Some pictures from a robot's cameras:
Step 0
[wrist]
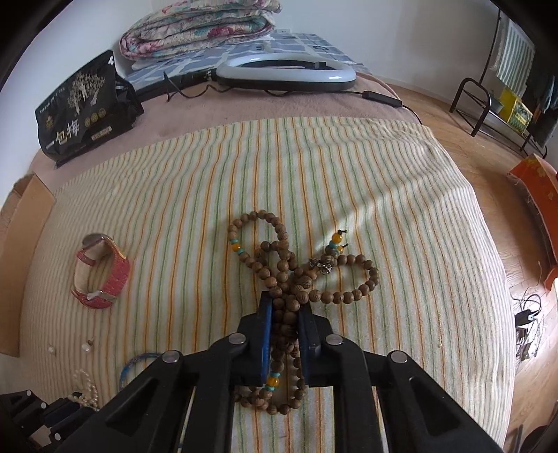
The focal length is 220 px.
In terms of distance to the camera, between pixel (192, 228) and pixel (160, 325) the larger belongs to pixel (192, 228).
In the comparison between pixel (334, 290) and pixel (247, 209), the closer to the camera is pixel (334, 290).
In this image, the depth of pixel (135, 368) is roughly 10.2 cm.
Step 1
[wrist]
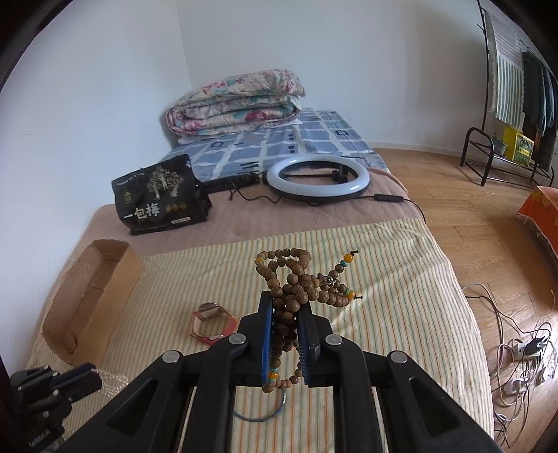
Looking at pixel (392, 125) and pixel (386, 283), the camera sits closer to pixel (386, 283).
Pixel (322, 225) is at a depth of 39.5 cm.
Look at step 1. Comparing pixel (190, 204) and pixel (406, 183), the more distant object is pixel (406, 183).
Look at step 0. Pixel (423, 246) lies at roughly 14.0 cm from the camera.
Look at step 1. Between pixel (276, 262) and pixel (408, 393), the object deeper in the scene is pixel (276, 262).
